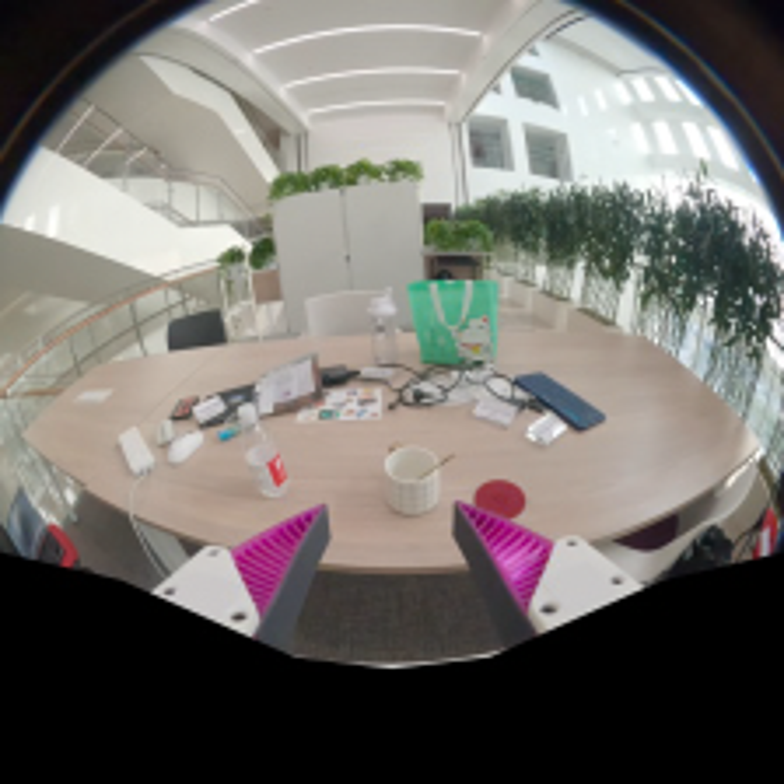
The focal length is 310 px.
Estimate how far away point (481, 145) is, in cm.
526.9
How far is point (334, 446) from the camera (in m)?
0.63
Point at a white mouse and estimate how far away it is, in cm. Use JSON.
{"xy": [187, 446], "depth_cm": 59.0}
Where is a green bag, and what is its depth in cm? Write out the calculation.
Pixel: (456, 323)
Edge pixels: (414, 322), (495, 322)
Size in the image = 495 − 414 = 81 px
Real size ≈ 24.3 cm
Depth = focal length × real size / size in the image = 310 × 24.3 / 81 = 93.0 cm
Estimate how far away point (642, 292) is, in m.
1.98
